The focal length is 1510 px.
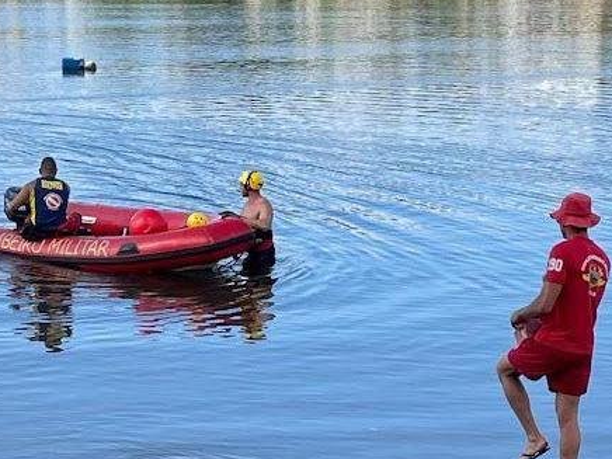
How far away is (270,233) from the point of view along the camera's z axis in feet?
68.1

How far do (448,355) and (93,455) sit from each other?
16.4ft

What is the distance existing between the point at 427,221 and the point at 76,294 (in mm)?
6941

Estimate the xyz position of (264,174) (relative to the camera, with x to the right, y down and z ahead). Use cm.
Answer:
(-80, -106, 2929)

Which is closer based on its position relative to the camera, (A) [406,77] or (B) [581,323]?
(B) [581,323]

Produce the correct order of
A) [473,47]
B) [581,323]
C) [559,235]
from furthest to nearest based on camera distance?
[473,47]
[559,235]
[581,323]

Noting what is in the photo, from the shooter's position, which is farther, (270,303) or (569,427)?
(270,303)

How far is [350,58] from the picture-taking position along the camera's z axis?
5542 centimetres

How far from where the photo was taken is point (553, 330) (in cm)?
1013

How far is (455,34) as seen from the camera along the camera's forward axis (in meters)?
69.2

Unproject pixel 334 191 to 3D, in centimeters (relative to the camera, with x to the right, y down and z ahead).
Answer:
(52, -68, 2728)

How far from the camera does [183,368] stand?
1574 cm

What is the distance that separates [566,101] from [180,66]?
1571 centimetres

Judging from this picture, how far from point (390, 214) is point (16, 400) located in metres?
11.6

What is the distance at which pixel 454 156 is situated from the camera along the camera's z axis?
31.1 meters

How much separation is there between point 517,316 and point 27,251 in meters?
12.2

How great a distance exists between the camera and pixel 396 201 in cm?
2621

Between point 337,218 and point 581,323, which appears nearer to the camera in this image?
point 581,323

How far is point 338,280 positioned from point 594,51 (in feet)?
130

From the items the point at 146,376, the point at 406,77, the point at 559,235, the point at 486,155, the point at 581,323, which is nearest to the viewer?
the point at 581,323

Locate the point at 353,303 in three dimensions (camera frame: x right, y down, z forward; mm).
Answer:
(586, 928, 18873)

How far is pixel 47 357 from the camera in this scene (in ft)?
53.2

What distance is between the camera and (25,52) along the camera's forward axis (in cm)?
6099
